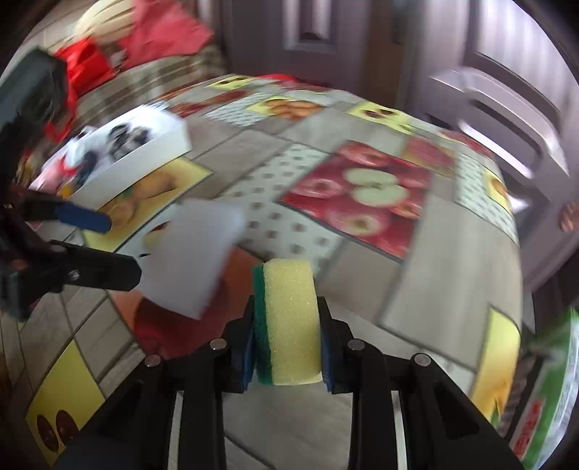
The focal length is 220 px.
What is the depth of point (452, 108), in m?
0.41
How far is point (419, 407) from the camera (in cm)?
4.2
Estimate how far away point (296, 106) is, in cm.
34.7
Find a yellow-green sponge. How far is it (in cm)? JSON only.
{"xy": [286, 302], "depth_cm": 8.7}
